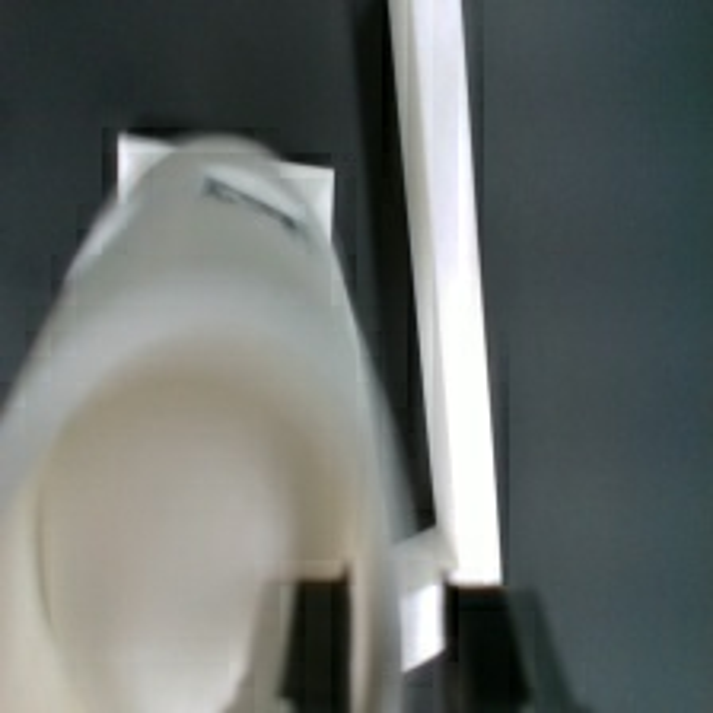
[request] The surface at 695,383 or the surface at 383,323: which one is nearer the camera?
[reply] the surface at 383,323
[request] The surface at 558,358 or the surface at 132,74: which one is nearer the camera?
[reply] the surface at 132,74
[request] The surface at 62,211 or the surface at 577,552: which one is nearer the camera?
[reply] the surface at 62,211
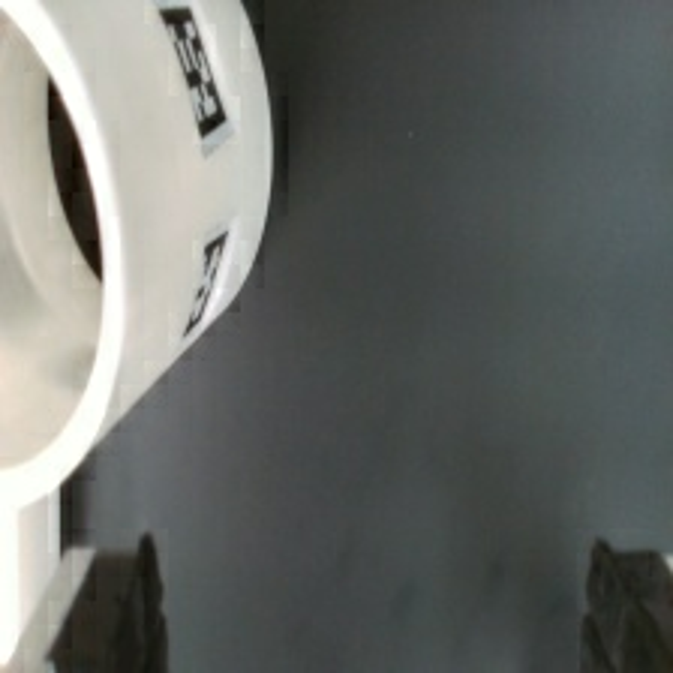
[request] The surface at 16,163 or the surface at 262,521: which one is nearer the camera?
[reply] the surface at 16,163
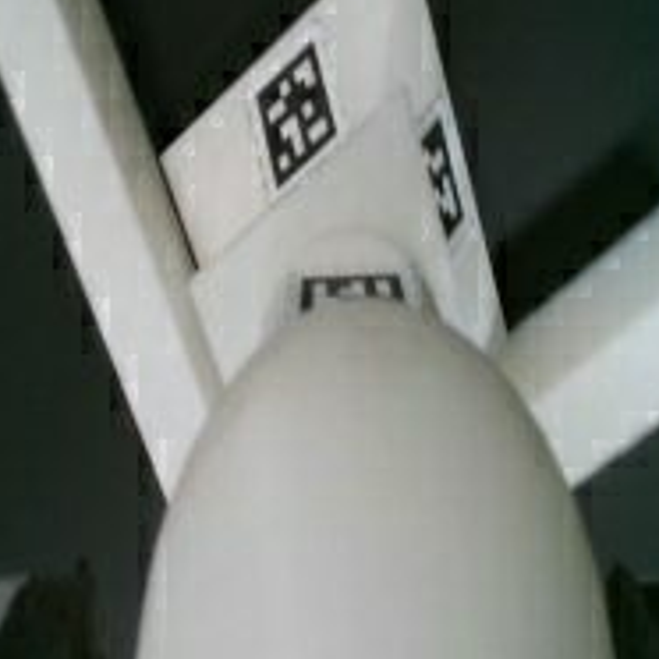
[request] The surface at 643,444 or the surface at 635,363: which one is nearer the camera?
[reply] the surface at 635,363
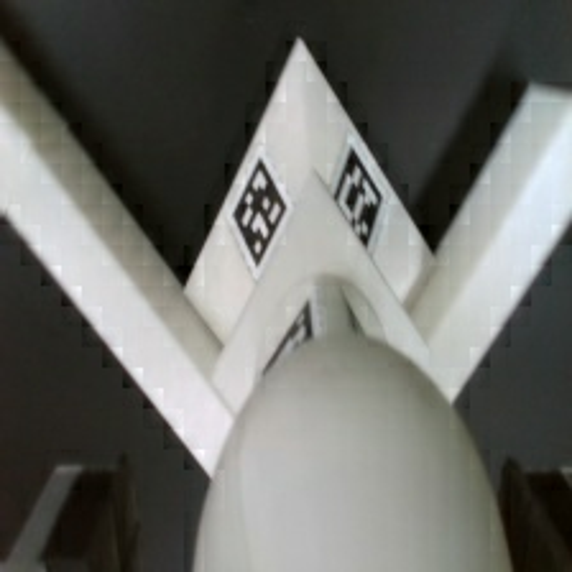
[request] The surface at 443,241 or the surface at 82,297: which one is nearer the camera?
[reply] the surface at 82,297
